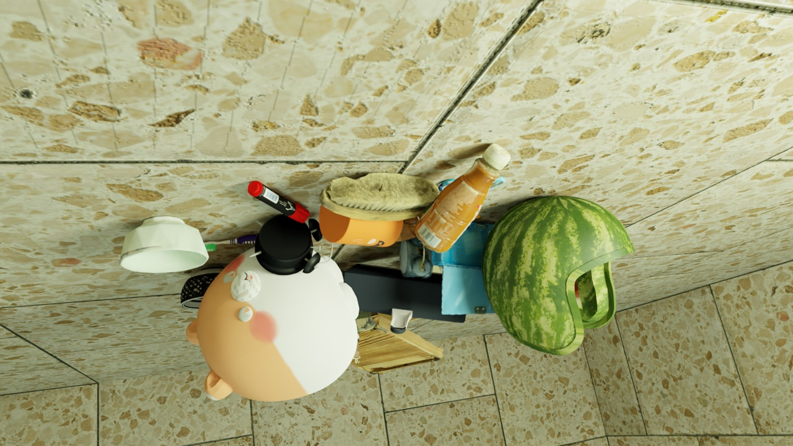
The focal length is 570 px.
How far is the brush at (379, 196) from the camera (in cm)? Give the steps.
Edge pixels: (320, 194), (438, 194)
True span parallel to the image plane ~ 16.0 cm
Apparent span = 438 - 320 = 118 px
Distance = focal length * true span / apparent span = 570 * 16.0 / 118 = 77.3 cm
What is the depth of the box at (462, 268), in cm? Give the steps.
Edge pixels: (472, 222), (473, 313)
True span parallel to the image plane ~ 16.7 cm
Apparent span = sqrt((473 - 472)**2 + (313 - 222)**2) = 91 px
Distance = focal length * true span / apparent span = 570 * 16.7 / 91 = 104.6 cm
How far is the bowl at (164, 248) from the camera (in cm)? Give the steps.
Edge pixels: (121, 252), (208, 252)
True span parallel to the image plane ~ 12.4 cm
Apparent span = 208 - 121 = 87 px
Distance = focal length * true span / apparent span = 570 * 12.4 / 87 = 81.2 cm
